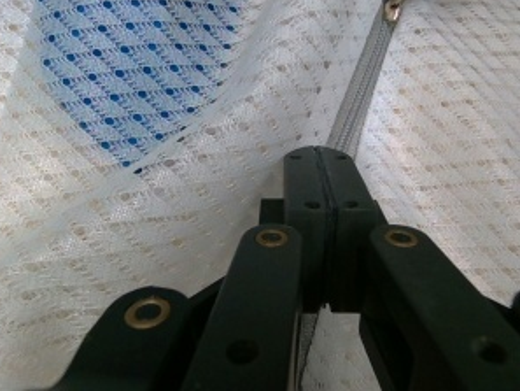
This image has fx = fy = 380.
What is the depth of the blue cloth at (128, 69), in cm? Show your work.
Physical span: about 4.8 cm
Endpoints: (44, 69), (224, 69)
Span in pixels = 224 - 44 = 180 px
Depth = focal length * physical span / span in pixels = 380 * 4.8 / 180 = 10.1 cm
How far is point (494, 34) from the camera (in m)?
0.125
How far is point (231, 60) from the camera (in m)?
0.111
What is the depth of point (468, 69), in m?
0.121
